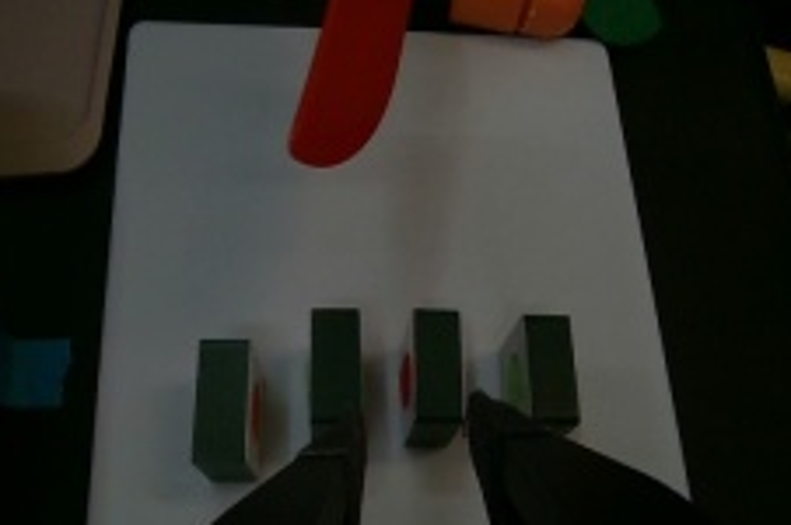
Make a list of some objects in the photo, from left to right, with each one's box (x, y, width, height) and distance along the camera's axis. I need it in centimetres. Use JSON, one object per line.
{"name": "dark green rectangular block", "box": [192, 340, 64, 143], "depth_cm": 19.9}
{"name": "dark green rectangular block", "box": [312, 308, 52, 126], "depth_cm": 21.0}
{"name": "dark green rectangular block", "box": [406, 308, 60, 140], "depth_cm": 21.1}
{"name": "dark green rectangular block", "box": [500, 315, 81, 115], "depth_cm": 22.0}

